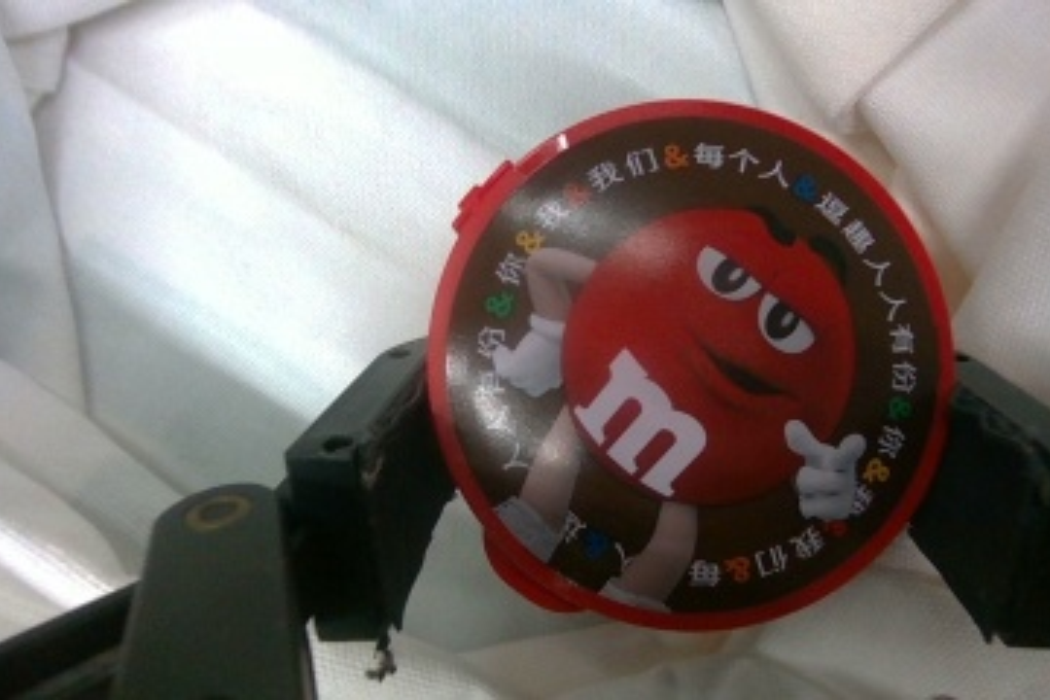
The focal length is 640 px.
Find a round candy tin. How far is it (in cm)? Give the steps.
Location: (692, 339)
Edges: (691, 103), (691, 628)
Size in the image = 628 − 103 = 525 px
Real size ≈ 6.8 cm
Distance = focal length × real size / size in the image = 640 × 6.8 / 525 = 8.3 cm
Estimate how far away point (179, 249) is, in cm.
14.3
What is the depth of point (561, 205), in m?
0.082
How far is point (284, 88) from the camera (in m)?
0.147
